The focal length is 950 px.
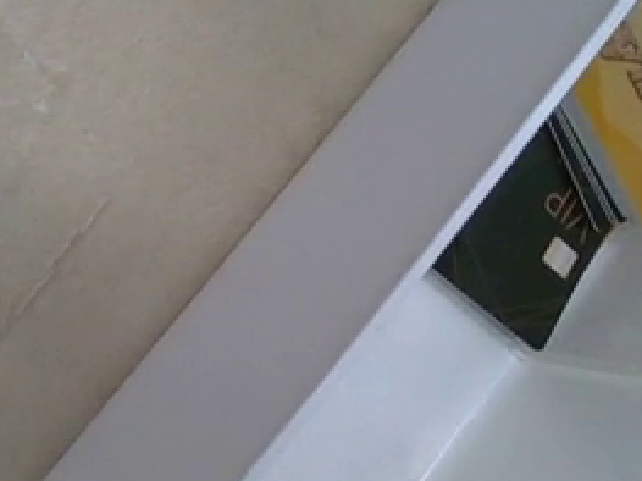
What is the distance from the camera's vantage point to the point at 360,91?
0.27m

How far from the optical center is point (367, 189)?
0.22 m

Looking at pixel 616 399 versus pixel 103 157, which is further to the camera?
pixel 616 399

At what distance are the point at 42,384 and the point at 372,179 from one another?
91 mm

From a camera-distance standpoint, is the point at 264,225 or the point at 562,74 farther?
the point at 264,225

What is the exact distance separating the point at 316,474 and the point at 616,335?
0.301 feet

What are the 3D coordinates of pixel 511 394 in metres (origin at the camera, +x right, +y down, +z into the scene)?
(0.055, 0.045, 0.288)

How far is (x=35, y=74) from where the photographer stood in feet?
0.72

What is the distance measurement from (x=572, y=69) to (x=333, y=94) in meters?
0.08

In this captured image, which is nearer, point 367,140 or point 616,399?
point 367,140

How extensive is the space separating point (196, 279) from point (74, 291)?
1.29 inches

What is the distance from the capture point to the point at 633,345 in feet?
0.89

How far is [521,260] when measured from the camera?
0.944 feet

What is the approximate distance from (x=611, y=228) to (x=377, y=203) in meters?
0.12

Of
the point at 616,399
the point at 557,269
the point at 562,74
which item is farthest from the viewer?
the point at 557,269

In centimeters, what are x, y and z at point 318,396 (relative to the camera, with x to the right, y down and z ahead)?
(-0.1, 2.8, 16.9)

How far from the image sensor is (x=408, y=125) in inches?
8.94

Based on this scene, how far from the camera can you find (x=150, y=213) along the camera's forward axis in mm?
236

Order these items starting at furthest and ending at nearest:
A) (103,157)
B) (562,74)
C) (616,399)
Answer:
(616,399)
(103,157)
(562,74)

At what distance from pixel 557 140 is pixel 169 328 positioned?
0.12m

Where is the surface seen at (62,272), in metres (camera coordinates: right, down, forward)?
(-0.062, 0.007, 0.224)

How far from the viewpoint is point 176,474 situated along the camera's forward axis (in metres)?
0.18

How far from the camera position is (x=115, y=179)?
231 mm
